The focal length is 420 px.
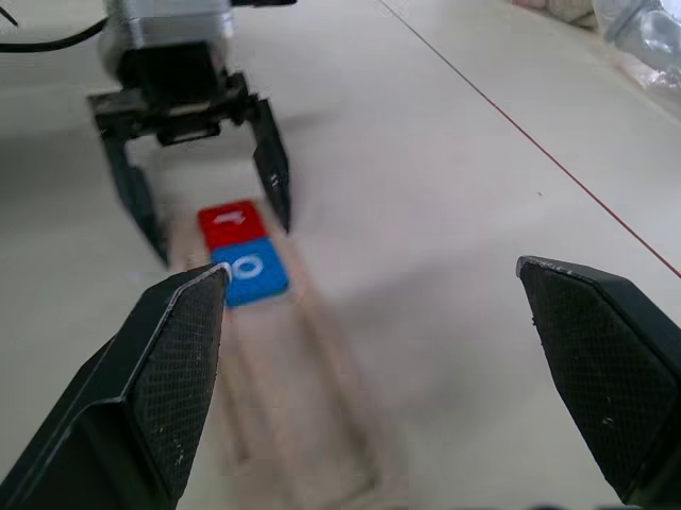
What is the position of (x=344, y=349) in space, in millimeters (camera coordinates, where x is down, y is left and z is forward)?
(47, -4, 209)

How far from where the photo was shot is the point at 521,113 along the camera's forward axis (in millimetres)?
360

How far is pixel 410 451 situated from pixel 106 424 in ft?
0.501

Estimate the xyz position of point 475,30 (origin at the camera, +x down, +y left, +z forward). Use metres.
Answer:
(-0.249, -0.155, 0.458)

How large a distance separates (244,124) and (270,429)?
21.5cm

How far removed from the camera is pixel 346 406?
19.1 centimetres

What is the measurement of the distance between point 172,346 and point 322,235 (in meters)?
0.186

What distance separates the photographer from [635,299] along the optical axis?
2.78 inches

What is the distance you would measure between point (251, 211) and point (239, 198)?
2.3 cm

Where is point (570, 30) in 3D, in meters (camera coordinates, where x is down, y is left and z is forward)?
(-0.264, -0.276, 0.483)

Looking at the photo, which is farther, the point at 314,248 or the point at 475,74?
the point at 475,74

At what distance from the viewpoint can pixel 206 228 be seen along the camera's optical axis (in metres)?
0.237

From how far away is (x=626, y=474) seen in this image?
0.219 feet

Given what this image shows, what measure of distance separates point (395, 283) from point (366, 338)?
0.039 m

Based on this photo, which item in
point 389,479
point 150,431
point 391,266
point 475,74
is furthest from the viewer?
point 475,74

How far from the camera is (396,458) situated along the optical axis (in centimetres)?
17.9

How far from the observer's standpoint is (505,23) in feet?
1.569

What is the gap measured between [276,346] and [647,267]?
0.776 ft

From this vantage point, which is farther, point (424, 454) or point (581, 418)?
point (424, 454)

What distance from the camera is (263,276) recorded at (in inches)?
8.73

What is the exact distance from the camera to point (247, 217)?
0.805ft

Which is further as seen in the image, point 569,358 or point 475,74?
point 475,74

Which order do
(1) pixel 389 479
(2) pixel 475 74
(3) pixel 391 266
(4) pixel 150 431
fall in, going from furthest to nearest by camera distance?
(2) pixel 475 74 > (3) pixel 391 266 > (1) pixel 389 479 > (4) pixel 150 431
